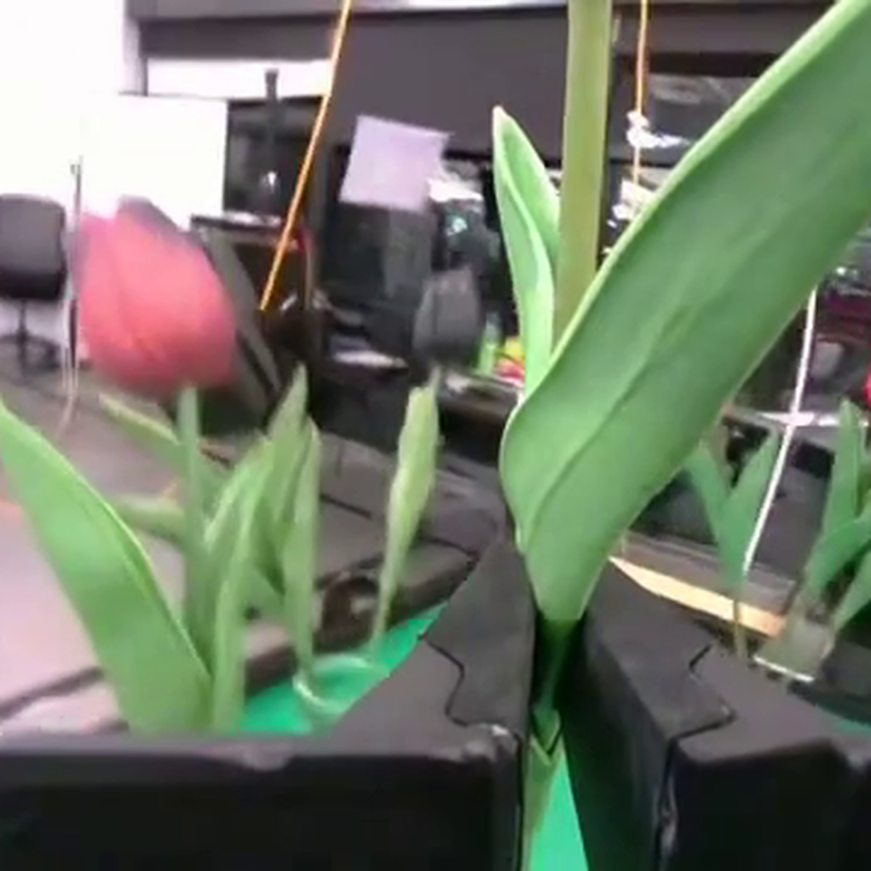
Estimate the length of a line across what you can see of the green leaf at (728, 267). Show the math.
Real size ≈ 1.8 cm
Edges: (648, 206), (793, 316)
Apparent size = √((793 − 648)² + (316 − 206)²) = 182 px
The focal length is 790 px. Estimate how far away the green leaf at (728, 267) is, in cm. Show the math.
Distance = focal length × real size / apparent size = 790 × 1.8 / 182 = 7.8 cm
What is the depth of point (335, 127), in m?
3.81
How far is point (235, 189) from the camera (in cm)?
420.9
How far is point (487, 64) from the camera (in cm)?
358.3
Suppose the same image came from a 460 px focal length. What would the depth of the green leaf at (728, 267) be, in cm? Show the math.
Distance = focal length × real size / apparent size = 460 × 1.8 / 182 = 4.5 cm
